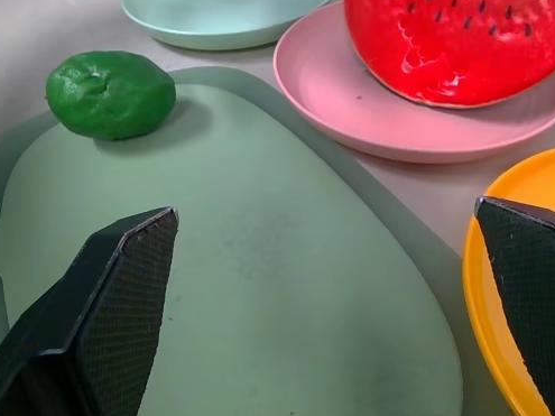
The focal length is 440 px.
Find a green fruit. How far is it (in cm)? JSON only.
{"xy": [107, 95], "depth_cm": 24.4}
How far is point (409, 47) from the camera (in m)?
0.28
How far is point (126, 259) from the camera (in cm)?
7.2
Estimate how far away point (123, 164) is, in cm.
26.1
